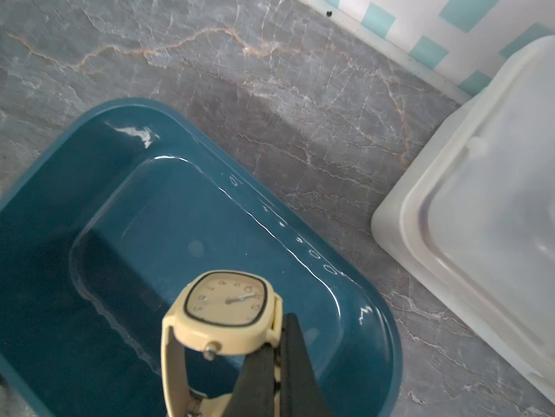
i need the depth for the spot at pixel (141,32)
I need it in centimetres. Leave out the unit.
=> 22.3
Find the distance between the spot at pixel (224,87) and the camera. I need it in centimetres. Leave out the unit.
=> 21.9
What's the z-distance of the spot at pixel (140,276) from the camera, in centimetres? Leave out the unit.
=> 19.4
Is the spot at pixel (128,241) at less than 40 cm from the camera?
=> yes
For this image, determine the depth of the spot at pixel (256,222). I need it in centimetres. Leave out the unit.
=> 19.9
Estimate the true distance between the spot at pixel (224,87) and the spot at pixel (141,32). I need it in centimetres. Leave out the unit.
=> 10.0
